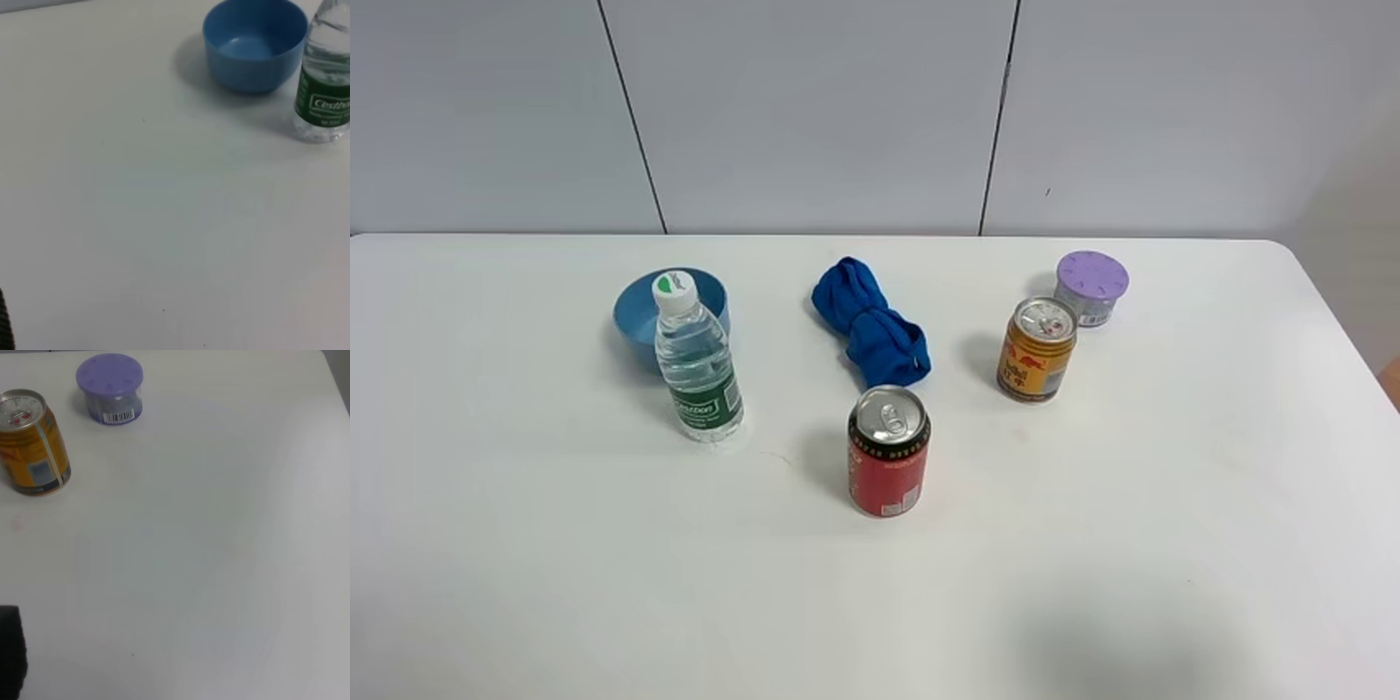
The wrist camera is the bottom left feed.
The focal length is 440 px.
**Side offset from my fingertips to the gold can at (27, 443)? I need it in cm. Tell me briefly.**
16.4 cm left to line up with the gold can at (27, 443).

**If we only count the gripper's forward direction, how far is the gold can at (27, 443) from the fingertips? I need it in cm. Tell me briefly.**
31.5 cm forward.

